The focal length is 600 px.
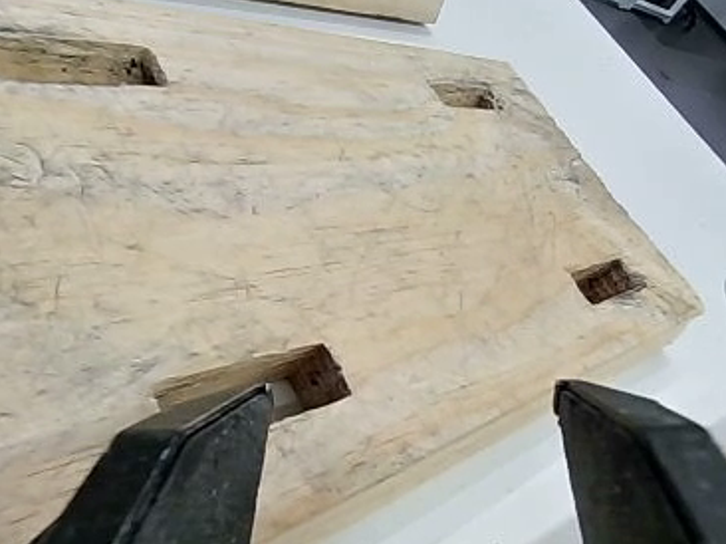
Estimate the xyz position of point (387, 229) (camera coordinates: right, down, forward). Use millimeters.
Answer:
(7, -11, 160)

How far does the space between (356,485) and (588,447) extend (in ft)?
0.146

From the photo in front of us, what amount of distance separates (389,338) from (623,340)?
0.086 m

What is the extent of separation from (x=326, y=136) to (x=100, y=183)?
65 millimetres

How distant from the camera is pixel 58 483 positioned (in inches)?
3.45

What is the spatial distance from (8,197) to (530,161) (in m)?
0.167

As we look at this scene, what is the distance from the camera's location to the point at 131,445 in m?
0.074

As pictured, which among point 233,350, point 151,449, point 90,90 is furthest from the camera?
point 90,90

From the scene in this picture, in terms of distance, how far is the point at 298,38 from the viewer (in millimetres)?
199

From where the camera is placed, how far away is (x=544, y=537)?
0.500 feet

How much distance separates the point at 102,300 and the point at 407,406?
0.061 meters

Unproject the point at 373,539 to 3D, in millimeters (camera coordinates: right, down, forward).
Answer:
(2, 62, 133)

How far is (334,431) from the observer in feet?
0.368

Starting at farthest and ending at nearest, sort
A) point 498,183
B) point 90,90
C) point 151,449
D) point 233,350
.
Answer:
point 498,183 > point 90,90 > point 233,350 > point 151,449

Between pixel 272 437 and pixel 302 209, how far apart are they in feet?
0.202

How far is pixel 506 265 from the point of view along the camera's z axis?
0.573 feet

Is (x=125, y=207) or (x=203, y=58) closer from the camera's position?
(x=125, y=207)

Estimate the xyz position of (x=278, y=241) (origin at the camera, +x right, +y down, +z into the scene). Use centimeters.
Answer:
(-1.9, -0.6, 13.9)

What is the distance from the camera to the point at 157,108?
0.491 ft

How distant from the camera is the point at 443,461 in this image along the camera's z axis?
0.424 feet

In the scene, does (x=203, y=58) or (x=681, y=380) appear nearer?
(x=203, y=58)

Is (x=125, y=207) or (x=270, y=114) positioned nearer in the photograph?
(x=125, y=207)

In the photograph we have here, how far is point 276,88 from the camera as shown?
6.98 inches
